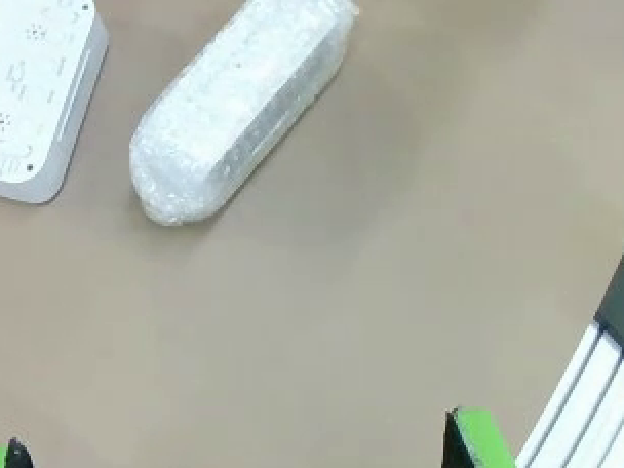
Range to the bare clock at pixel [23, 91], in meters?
approximately 0.423 m

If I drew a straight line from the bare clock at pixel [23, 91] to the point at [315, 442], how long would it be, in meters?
approximately 0.278 m

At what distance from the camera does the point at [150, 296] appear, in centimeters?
approximately 44.8 cm

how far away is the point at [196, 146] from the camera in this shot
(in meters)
approximately 0.392 m

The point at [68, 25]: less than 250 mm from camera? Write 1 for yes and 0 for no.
0

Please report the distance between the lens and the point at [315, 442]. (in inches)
approximately 17.2 in

